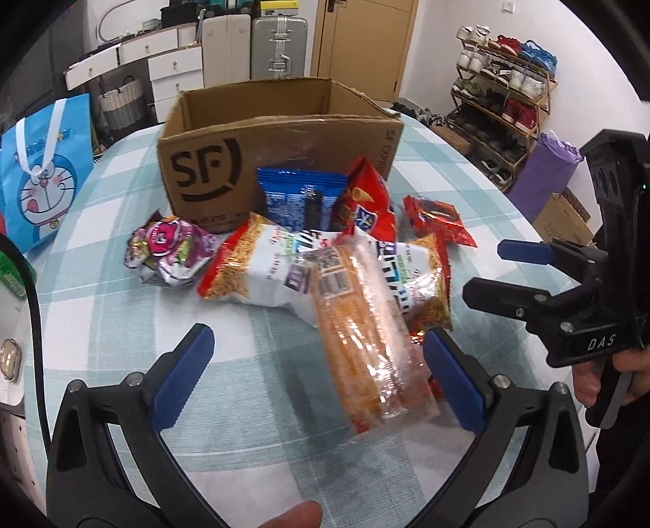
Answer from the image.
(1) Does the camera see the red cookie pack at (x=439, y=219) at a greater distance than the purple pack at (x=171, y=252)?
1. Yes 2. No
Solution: 1
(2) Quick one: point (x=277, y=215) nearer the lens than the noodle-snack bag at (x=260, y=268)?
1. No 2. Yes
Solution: 1
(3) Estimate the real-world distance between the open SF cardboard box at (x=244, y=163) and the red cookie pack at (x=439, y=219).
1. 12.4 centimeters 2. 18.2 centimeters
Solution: 2
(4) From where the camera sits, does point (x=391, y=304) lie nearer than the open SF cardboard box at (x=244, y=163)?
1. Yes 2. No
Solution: 1
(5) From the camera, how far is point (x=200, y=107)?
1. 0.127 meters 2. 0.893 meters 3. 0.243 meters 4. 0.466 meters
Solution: 3
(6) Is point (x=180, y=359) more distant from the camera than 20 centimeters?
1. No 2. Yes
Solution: 1
